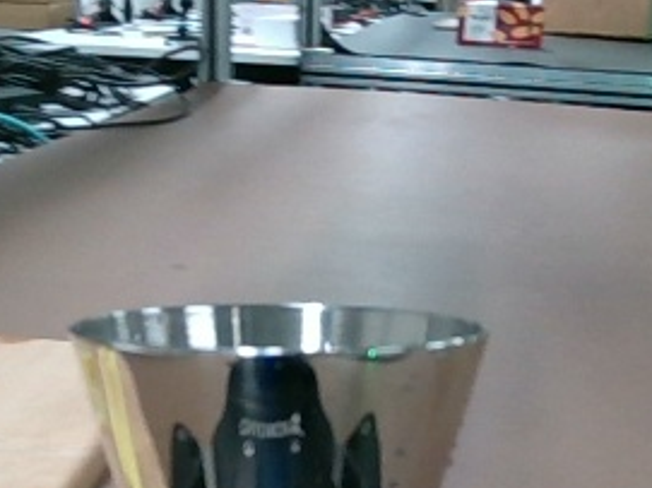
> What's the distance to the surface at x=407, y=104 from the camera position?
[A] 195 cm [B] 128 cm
B
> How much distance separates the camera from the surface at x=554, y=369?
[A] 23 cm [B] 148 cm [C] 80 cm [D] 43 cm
D
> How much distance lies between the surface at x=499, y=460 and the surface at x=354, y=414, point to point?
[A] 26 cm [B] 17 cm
A
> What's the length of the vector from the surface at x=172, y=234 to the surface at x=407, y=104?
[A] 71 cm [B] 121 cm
A
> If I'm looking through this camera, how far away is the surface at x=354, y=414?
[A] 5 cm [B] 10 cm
B
